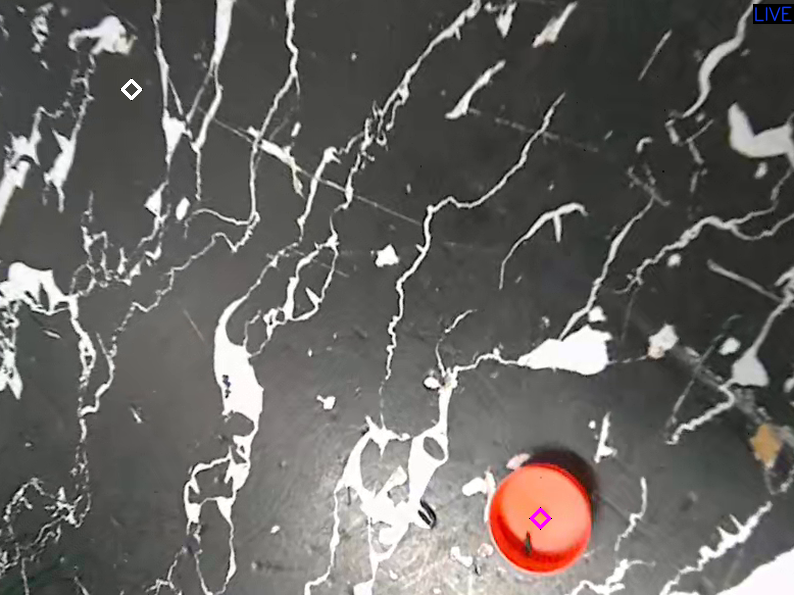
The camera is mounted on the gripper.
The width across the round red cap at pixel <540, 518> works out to 27 mm.
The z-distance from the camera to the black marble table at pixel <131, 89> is 202 mm.
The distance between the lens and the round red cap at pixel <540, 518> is 179 mm.
